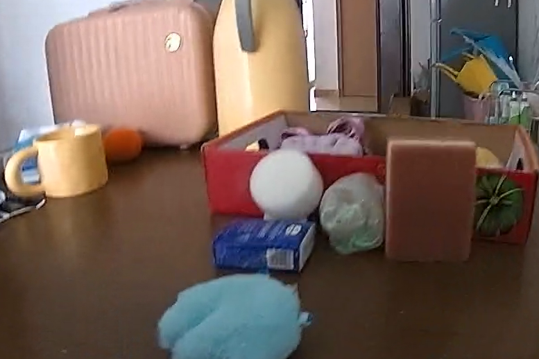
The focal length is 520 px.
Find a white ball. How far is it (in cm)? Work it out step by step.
Location: (286, 185)
Opposite edges: (249, 184), (323, 184)
Size in pixels = 323 - 249 = 74 px
Actual size ≈ 6.4 cm
Depth = focal length × actual size / size in pixels = 520 × 6.4 / 74 = 45.0 cm
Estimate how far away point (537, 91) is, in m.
2.014
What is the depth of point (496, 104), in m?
1.989
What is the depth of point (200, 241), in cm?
47.2
